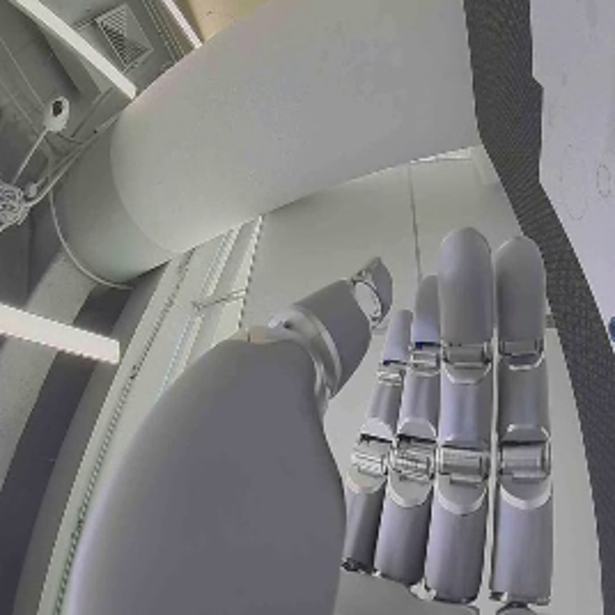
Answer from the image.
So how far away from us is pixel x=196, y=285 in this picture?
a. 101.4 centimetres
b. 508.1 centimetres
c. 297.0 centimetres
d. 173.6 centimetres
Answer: d
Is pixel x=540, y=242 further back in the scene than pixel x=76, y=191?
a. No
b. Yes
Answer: a
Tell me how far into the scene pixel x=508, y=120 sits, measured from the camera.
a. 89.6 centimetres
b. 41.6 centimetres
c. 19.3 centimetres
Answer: b
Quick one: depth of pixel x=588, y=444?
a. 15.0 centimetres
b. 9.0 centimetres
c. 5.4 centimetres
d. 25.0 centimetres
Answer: d
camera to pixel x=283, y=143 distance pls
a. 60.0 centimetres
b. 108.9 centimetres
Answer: b
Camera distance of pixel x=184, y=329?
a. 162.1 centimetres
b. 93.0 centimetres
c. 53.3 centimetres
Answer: a
